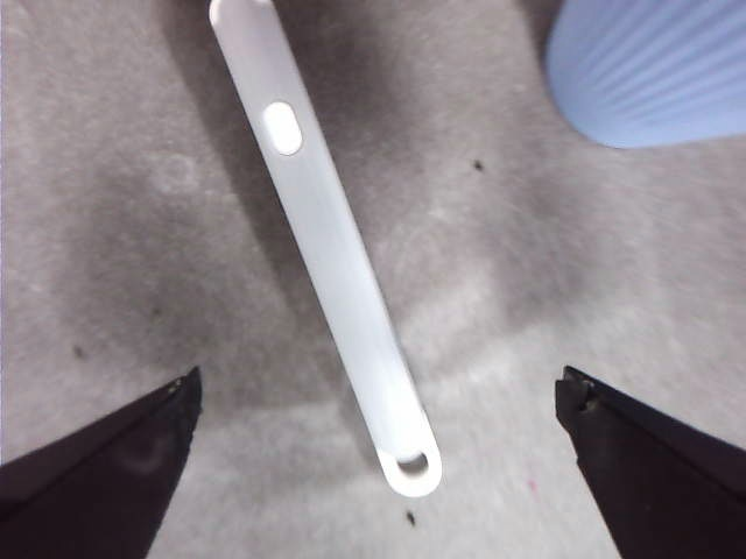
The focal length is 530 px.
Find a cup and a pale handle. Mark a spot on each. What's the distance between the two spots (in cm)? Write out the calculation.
Cup: pixel (654, 70), depth ≈ 11.7 cm
Pale handle: pixel (326, 232), depth ≈ 16.3 cm
Offset in the image plane ≈ 8.3 cm
Depth offset = 16.3 − 11.7 = 4.6 cm
Straight-line distance = √(offset in the image plane² + depth offset²) = √(8.3² + 4.6²) = 9.5 cm
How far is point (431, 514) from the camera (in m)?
0.182
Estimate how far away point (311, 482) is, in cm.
18.0
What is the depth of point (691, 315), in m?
0.182
